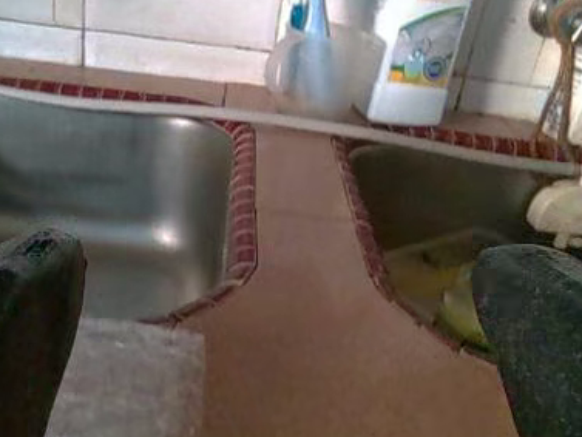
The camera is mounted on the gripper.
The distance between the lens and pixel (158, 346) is 9.7 inches.
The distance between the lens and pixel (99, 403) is 8.3 inches.
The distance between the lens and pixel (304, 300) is 12.5 inches.
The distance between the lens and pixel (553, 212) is 23.9 inches.
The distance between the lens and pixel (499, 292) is 4.0 inches.
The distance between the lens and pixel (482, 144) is 23.5 inches.
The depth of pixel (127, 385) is 8.7 inches.
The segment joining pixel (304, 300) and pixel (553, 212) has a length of 14.8 inches.
